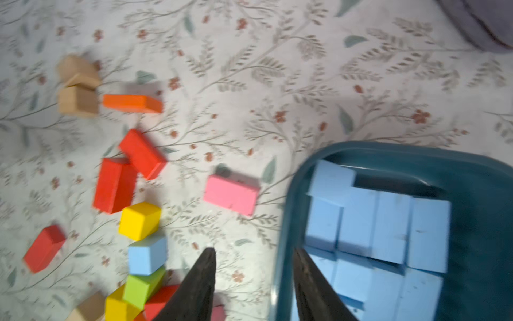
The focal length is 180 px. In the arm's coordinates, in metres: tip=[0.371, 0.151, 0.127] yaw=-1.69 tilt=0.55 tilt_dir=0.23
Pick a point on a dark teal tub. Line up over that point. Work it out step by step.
Dark teal tub: pixel (286, 222)
Spot straight below the gripper: (276, 210)
Gap right in the picture: about 0.014 m
Gap up in the picture: about 0.006 m (as if seen from straight overhead; perspective puts the point's pixel below the landing spot)
Picture right, in the arm's axes = (cos(yaw), sin(yaw)) = (cos(-1.69), sin(-1.69)) = (-0.119, -0.993)
Picture up, in the arm's axes = (-sin(yaw), cos(yaw)) = (0.993, -0.119)
Move = gap right * picture right + gap up * picture up = 0.014 * (-0.119, -0.993) + 0.006 * (0.993, -0.119) = (0.004, -0.015) m
Target = tip + move = (0.371, 0.151) + (0.004, -0.015) = (0.375, 0.136) m
Distance to move = sqrt(0.004^2 + (-0.015)^2) = 0.016 m
Lined up to begin with (within 0.02 m)? 0.016 < 0.02, so yes
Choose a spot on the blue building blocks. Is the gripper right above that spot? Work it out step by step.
Blue building blocks: pixel (383, 222)
Spot straight below the gripper: (276, 210)
Gap right in the picture: about 0.102 m
Gap up in the picture: about -0.003 m
Picture right, in the arm's axes = (cos(yaw), sin(yaw)) = (cos(-1.69), sin(-1.69)) = (-0.119, -0.993)
Picture up, in the arm's axes = (-sin(yaw), cos(yaw)) = (0.993, -0.119)
Move = gap right * picture right + gap up * picture up = 0.102 * (-0.119, -0.993) + (-0.003) * (0.993, -0.119) = (-0.015, -0.101) m
Target = tip + move = (0.371, 0.151) + (-0.015, -0.101) = (0.356, 0.050) m
Distance to move = sqrt((-0.015)^2 + (-0.101)^2) = 0.102 m
Lined up (within 0.02 m)? 0.102 >= 0.02, so no
